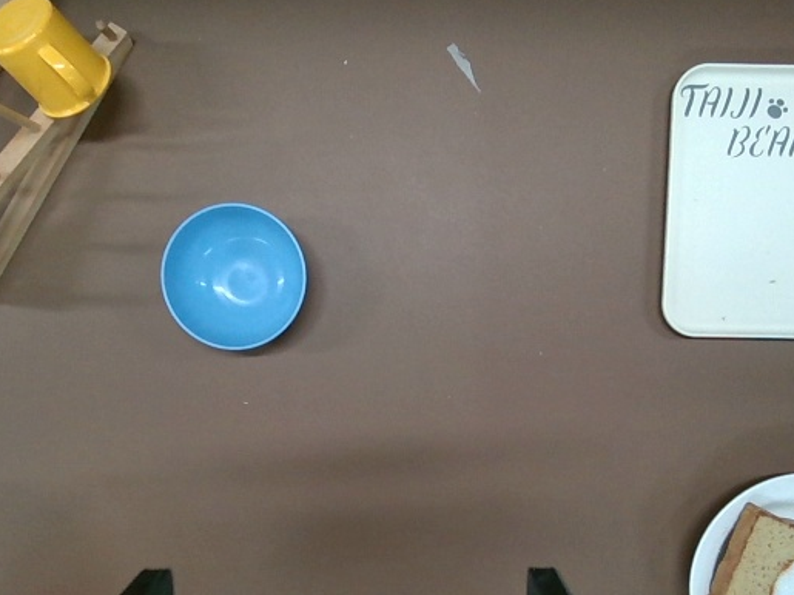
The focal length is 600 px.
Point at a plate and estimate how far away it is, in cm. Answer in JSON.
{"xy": [771, 256], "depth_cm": 59.1}
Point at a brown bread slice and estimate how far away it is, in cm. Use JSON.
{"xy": [767, 541], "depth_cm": 57.6}
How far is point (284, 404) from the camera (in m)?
0.61
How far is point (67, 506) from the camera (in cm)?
61.6
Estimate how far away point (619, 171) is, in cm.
58.8
